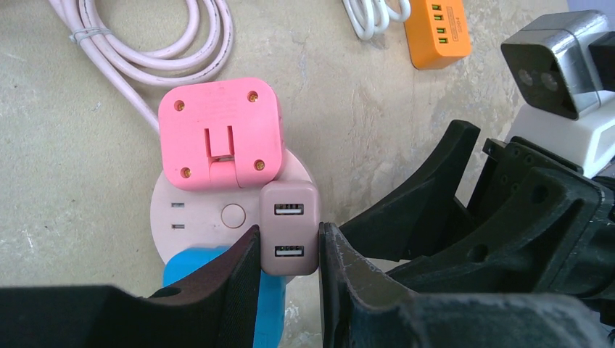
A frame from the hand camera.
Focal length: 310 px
> Moving the orange power strip and the plug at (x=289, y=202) only sideways so that one eclipses the other as seen from the camera, which does the eclipsing, the plug or the orange power strip?
the plug
> Imagine wiping the image blank with a sideways stroke beginning at the left border. Does the orange power strip vanish ahead of the centre point?
no
> A mislabeled point sits on the plug although it was supposed to mark the orange power strip. Is the mistake an offset to the right or left?
left
